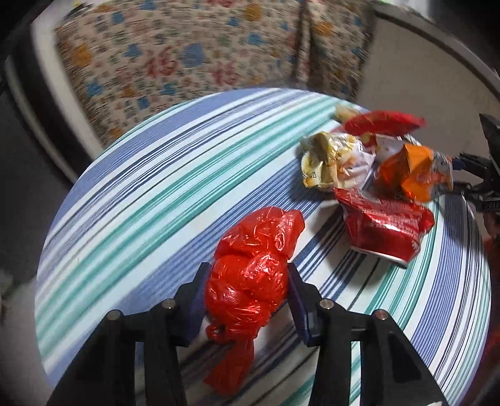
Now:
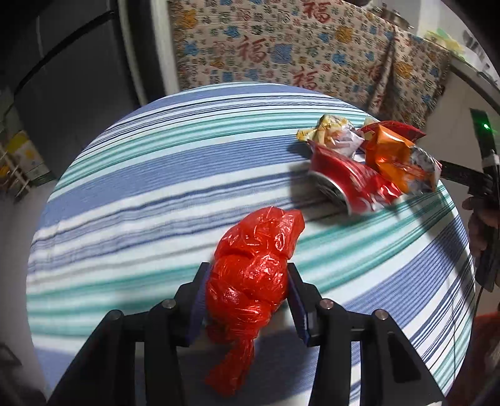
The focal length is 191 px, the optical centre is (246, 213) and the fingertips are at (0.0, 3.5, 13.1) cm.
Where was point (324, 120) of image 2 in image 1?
[329, 148]
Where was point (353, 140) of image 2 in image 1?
[368, 162]
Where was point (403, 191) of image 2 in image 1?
[425, 201]
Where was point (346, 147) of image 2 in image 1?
[362, 174]
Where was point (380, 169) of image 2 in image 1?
[405, 190]
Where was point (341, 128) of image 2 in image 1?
[353, 152]
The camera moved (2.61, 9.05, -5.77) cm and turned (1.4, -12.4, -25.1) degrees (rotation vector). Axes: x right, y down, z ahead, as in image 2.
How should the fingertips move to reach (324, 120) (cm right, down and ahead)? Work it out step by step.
Match in image 1: (329, 148)
Lens distortion: noticeable, but triangulation still works here
With the camera's turn undone = (329, 148) rotated by (-1.4, 12.4, 25.1) degrees = (405, 201)
Shift in x = 405 - 324 = 81 px
Pixels from centre = 405 - 246 = 159 px
Depth = (focal length * move right - pixels from centre * move ahead) / shift = (191 * 2.61 - 159 * (-5.77)) / 81 = (498.51 - (-917.43)) / 81 = 1415.94 / 81 = 17.5 cm
Right of the camera: about 8.3 cm
Down from the camera: about -10.0 cm
Offset = (right, down, depth) - fingertips = (8.3, -10.0, 17.5) - (0.0, 3.5, 13.1) = (8.3, -13.5, 4.4) cm
Would closing now pinch that exact spot? no
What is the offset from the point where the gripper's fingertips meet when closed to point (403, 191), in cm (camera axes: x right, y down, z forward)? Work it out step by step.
Match in image 1: (425, 201)
Lens distortion: too large to triangulate
Estimated depth: about 13.9 cm
Right of the camera: about 15.4 cm
Down from the camera: about -2.2 cm
Offset = (right, down, depth) - fingertips = (15.4, -2.2, 13.9) - (0.0, 3.5, 13.1) = (15.4, -5.7, 0.8) cm
Would closing now pinch that exact spot? no
